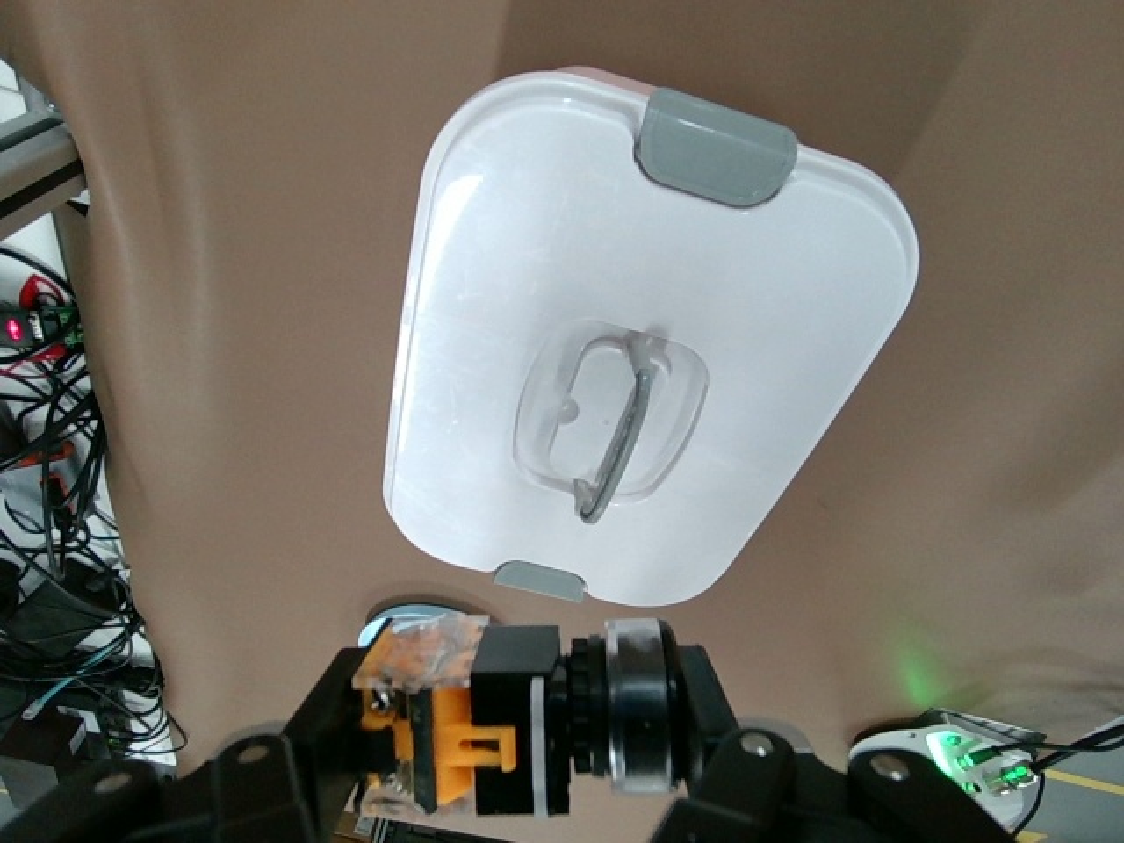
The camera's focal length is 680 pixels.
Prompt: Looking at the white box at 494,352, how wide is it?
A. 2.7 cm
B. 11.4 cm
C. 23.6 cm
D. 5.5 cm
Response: C. 23.6 cm

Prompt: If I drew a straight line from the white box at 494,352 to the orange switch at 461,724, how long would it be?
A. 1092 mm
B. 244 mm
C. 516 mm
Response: B. 244 mm

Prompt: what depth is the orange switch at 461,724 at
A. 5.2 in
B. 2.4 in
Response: A. 5.2 in

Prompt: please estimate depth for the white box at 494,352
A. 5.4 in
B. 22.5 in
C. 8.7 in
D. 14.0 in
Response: D. 14.0 in

